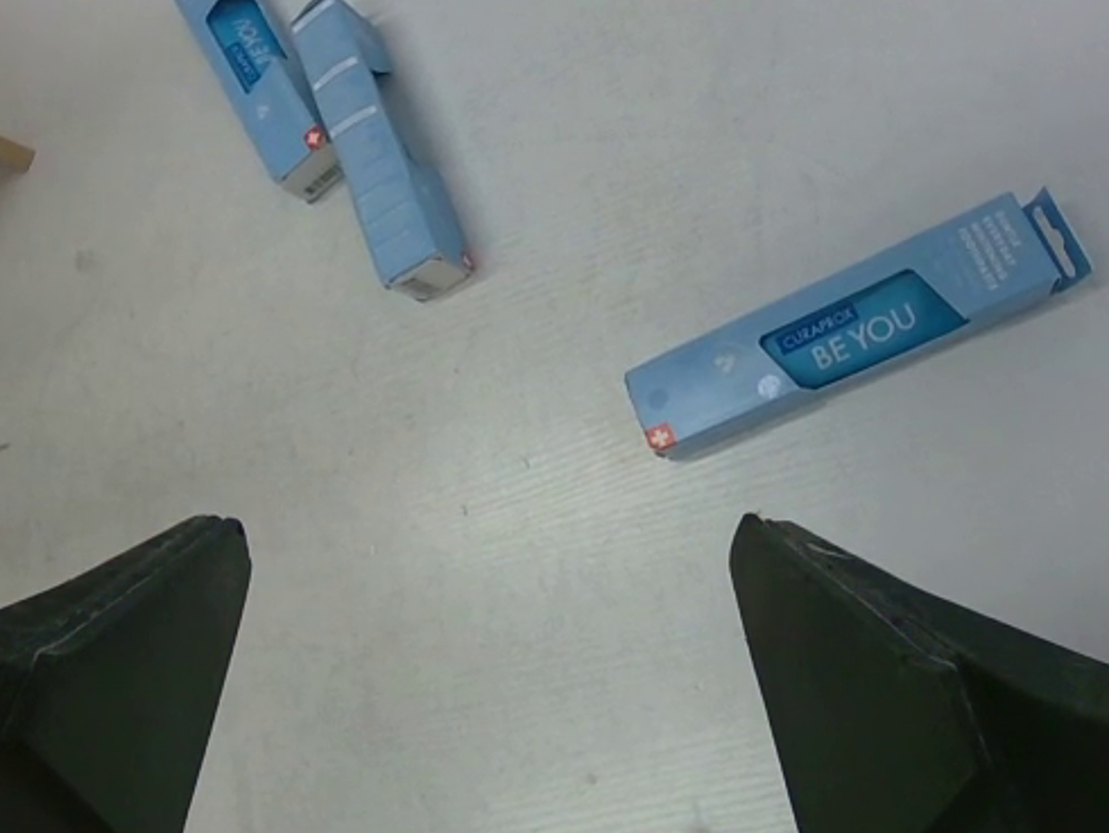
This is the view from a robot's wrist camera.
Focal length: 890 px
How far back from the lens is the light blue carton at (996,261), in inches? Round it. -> ~12 in
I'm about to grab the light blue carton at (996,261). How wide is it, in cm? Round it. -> ~4 cm
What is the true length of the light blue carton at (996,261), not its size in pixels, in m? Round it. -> ~0.17 m
